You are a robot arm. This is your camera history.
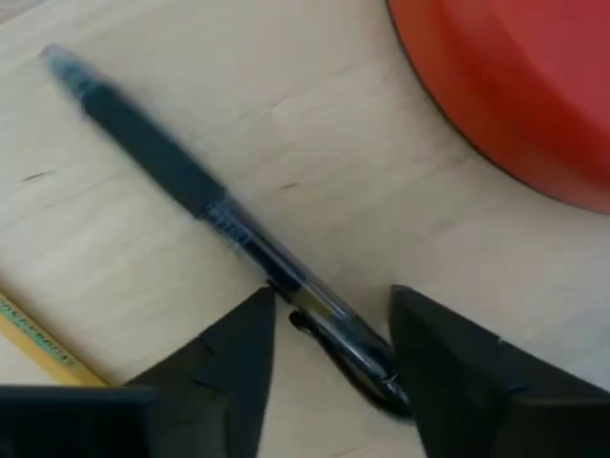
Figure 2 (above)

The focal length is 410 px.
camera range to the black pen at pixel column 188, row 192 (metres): 0.10
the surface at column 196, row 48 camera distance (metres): 0.10
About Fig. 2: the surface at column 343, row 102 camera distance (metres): 0.10
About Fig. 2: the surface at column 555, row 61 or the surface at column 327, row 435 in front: surface at column 555, row 61
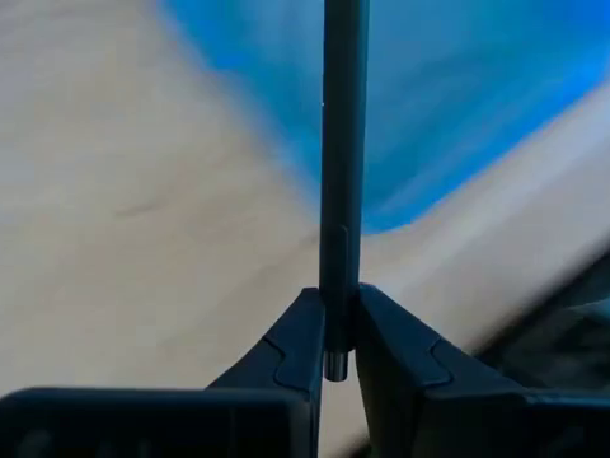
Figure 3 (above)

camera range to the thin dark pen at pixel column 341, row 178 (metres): 0.09
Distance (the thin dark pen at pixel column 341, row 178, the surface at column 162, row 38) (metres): 0.11
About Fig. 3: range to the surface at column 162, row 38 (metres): 0.16
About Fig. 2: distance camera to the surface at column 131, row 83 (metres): 0.10
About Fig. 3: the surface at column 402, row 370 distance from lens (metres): 0.06
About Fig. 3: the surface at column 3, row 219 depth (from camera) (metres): 0.15
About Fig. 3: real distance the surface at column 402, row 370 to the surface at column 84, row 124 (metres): 0.15
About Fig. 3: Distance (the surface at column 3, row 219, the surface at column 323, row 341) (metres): 0.14
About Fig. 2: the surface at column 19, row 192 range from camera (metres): 0.10
